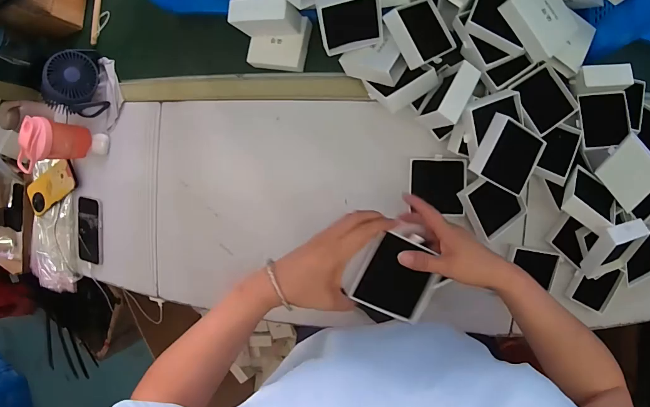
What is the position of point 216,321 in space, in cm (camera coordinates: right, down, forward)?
(-11.1, 12.4, 37.5)

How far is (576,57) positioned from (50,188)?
1.04 m

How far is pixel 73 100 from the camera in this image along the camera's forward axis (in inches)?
24.63

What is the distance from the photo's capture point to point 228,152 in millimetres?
646

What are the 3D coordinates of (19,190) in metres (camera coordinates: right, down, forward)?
(-0.743, -0.002, 0.717)

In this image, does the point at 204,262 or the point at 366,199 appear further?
the point at 204,262

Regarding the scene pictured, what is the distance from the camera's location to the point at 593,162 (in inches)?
19.48

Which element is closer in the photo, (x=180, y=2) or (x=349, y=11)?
(x=349, y=11)

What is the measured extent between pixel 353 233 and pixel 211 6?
492mm

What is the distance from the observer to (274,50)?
1.953 ft

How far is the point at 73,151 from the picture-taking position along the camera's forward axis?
68.9 cm

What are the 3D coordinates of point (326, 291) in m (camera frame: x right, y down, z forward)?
(0.001, 0.092, 0.394)

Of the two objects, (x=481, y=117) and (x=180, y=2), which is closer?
(x=481, y=117)

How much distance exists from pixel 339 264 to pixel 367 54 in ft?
1.06

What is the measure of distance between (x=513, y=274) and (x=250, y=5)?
0.50 metres

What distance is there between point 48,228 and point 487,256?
0.88m

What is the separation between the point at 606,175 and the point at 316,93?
0.48m

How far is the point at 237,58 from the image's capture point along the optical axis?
24.15 inches

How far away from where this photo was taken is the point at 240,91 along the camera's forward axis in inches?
24.61

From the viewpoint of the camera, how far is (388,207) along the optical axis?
61.2cm

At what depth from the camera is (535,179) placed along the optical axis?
0.56 metres
